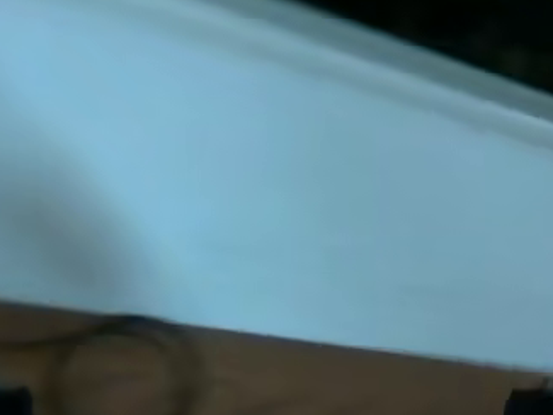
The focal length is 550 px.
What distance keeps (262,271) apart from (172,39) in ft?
0.886

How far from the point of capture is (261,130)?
443 millimetres

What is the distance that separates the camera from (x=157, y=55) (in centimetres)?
38.8

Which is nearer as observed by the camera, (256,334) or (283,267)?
(283,267)

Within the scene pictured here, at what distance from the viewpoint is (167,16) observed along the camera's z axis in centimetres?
37.2

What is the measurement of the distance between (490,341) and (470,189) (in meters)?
0.308

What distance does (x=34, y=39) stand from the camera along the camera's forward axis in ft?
1.219

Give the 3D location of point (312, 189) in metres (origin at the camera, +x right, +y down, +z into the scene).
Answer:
(0.032, -0.016, 0.495)

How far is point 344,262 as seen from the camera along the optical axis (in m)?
0.576

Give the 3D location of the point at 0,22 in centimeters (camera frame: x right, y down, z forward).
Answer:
(-18.1, -12.1, 36.1)

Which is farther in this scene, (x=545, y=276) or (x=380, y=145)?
(x=545, y=276)

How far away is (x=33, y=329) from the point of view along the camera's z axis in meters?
0.559

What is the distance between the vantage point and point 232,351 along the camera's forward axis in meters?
0.636

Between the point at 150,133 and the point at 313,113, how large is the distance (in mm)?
129

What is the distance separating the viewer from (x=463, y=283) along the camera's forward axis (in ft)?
2.046

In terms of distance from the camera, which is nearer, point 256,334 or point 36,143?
point 36,143

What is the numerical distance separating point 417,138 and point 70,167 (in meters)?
0.288

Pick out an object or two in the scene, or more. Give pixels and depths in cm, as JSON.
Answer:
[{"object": "white wall", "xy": [233, 164], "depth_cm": 46.5}]
